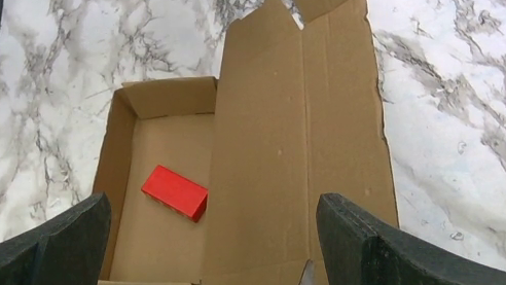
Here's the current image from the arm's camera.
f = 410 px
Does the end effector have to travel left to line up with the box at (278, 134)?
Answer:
Nope
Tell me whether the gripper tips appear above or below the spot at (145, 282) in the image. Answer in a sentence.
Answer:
In the image, the gripper tips are above the spot at (145, 282).
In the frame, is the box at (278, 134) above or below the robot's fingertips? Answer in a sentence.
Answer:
In the frame, the box at (278, 134) is above the robot's fingertips.
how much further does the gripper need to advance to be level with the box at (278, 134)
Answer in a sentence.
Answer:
That'd be 10.0 centimeters.
